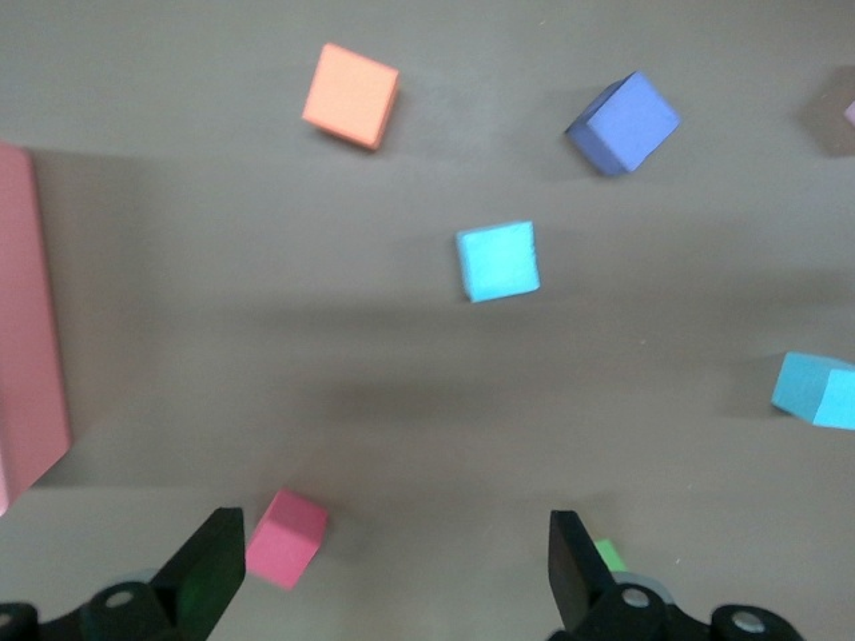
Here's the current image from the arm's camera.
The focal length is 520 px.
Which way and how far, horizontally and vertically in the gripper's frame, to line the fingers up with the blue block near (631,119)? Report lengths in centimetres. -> right by 17.6 centimetres / up by 21.1 centimetres
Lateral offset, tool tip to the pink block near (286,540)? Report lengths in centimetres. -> left by 13.3 centimetres
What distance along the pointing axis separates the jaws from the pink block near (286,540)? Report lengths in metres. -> 0.327 metres
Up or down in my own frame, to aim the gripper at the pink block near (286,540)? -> down
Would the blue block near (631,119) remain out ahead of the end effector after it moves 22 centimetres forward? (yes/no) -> yes
